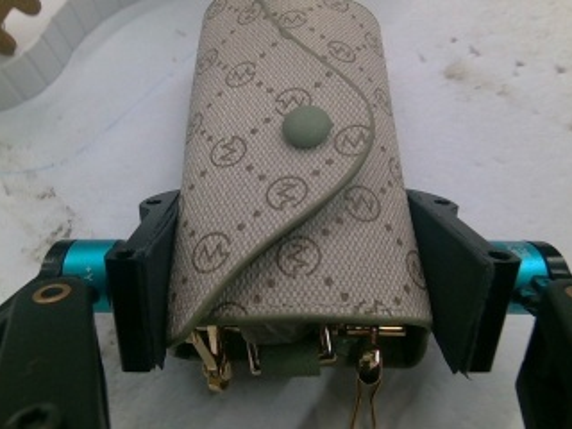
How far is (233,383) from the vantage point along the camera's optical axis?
0.097m

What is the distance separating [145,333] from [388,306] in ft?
0.146

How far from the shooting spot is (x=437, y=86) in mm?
144

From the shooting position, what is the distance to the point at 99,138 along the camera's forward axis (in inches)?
5.20

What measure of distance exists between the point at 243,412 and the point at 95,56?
0.142m

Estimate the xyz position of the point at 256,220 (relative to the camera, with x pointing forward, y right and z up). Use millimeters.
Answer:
(75, -6, -1)

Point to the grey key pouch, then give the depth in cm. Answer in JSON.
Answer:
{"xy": [295, 179], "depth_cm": 7.9}

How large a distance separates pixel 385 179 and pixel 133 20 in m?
0.136

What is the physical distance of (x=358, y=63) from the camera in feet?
0.326

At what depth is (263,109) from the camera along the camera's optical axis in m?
0.088

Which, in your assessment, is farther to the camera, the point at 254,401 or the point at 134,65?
the point at 134,65

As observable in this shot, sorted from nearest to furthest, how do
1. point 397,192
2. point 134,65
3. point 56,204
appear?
point 397,192
point 56,204
point 134,65

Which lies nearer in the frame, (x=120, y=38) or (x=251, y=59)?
(x=251, y=59)

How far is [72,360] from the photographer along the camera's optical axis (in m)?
0.049

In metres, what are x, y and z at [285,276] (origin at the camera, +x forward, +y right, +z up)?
(0.072, 0.000, -0.011)

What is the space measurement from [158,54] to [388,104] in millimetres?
99

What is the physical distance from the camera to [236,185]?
0.079 metres

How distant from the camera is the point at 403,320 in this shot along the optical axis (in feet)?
0.240
